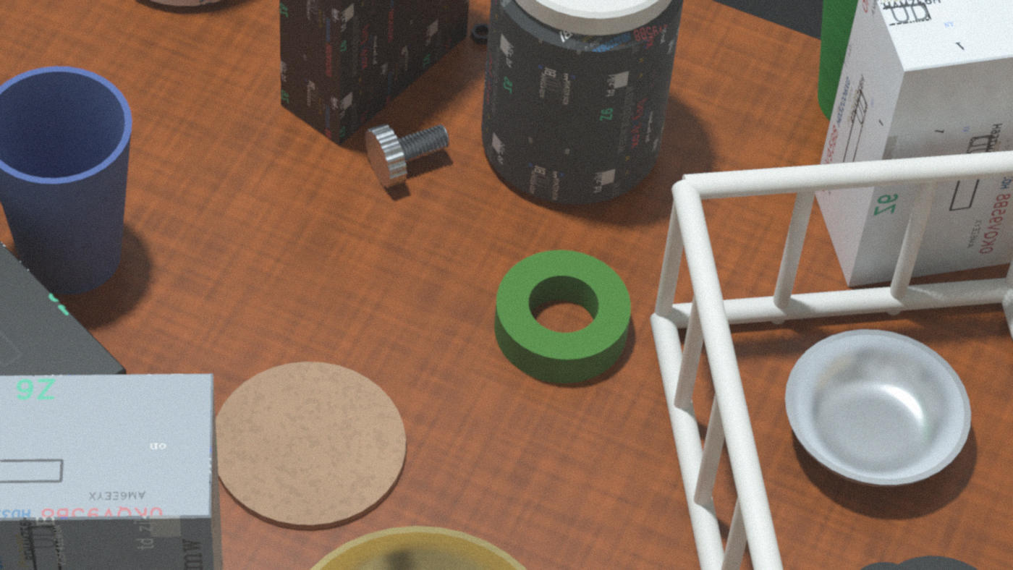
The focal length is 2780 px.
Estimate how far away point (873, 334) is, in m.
1.255
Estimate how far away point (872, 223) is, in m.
1.260
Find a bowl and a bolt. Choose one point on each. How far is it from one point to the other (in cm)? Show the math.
Bowl: at (878, 408), depth ≈ 125.4 cm
Bolt: at (400, 150), depth ≈ 129.9 cm
Gap in the image plane ≈ 24.7 cm
Depth gap = 129.9 − 125.4 = 4.5 cm
Total distance = √(gap in the image plane² + depth gap²) = √(24.7² + 4.5²) = 25.1 cm
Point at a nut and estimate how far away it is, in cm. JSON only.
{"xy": [477, 30], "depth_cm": 137.7}
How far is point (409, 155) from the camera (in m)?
1.311
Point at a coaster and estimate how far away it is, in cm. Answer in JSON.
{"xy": [309, 445], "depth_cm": 122.5}
